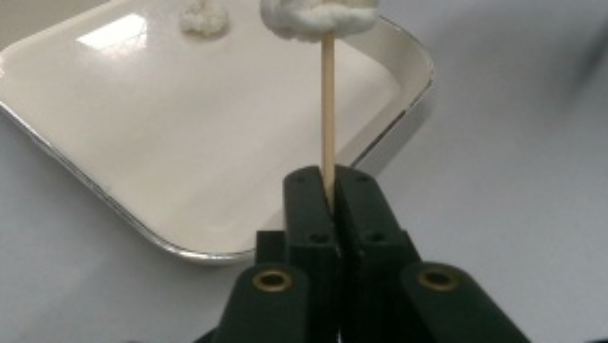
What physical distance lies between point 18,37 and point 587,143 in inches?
9.95

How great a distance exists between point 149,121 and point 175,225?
0.047m

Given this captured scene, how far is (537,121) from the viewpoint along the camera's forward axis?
0.225 metres

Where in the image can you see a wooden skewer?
(326, 61)

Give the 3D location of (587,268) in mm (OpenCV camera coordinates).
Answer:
(103, 35, 175)

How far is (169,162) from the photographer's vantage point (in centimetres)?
16.3

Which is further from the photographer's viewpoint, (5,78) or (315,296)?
(5,78)

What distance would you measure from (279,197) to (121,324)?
6.5 cm

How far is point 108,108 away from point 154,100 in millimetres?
17

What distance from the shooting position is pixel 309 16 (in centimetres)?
10.3

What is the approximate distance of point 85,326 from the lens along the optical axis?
0.408 ft

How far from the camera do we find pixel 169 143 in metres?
0.168

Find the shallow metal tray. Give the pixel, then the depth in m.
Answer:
(104, 134), 0.164 m

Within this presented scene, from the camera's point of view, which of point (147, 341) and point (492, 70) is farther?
point (492, 70)

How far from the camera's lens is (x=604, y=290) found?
0.561 ft

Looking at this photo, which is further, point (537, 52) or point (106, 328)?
point (537, 52)

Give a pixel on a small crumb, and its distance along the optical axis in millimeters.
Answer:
[203,18], 203 millimeters

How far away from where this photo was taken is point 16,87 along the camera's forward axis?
16.9 centimetres

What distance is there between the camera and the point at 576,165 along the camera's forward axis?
8.32 inches

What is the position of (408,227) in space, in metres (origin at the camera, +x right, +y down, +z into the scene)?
(0.037, 0.020, 0.170)
